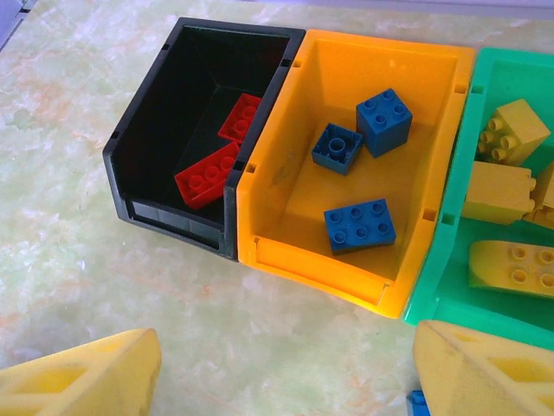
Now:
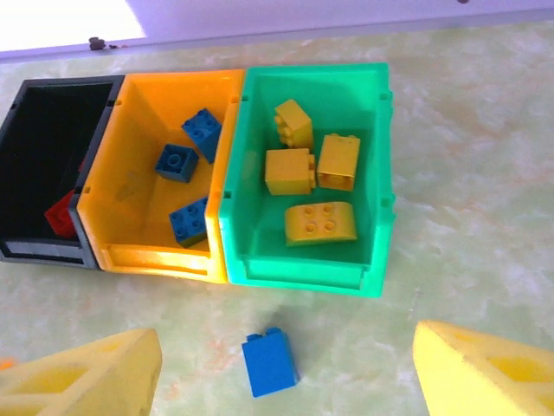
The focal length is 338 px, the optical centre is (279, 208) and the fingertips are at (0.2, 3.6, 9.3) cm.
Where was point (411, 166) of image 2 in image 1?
out of view
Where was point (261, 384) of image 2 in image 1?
out of view
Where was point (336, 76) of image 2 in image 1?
out of view
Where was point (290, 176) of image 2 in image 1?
[504, 202]
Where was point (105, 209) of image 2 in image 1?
[262, 194]
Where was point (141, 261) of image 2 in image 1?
[290, 264]
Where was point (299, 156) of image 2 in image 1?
[520, 178]
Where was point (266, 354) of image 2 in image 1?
out of view
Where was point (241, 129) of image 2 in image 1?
[470, 131]
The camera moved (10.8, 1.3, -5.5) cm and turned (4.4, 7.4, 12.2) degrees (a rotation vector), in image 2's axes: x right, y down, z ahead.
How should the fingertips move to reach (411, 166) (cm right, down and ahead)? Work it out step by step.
Same point in image 1: out of view, so can't triangulate
Depth by eye ≈ 31.8 cm
Right of the camera = (x − centre x) × depth / focal length = (411 − 279) × 31.8 / 338 = 12.4 cm
Down from the camera = (y − centre y) × depth / focal length = (166 − 208) × 31.8 / 338 = -4.0 cm
From the fingertips = (right, down, depth) − fingertips = (12.4, -4.0, 31.8) − (0.2, 3.6, 9.3) = (12.2, -7.6, 22.5) cm
Between the fingers? no
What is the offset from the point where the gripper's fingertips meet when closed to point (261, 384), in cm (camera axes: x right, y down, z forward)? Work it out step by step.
Same point in image 1: out of view, so can't triangulate
Depth by eye ≈ 24.1 cm
Right of the camera = (x − centre x) × depth / focal length = (261 − 279) × 24.1 / 338 = -1.3 cm
Down from the camera = (y − centre y) × depth / focal length = (384 − 208) × 24.1 / 338 = 12.5 cm
From the fingertips = (right, down, depth) − fingertips = (-1.3, 12.5, 24.1) − (0.2, 3.6, 9.3) = (-1.5, 8.9, 14.8) cm
Between the fingers? no
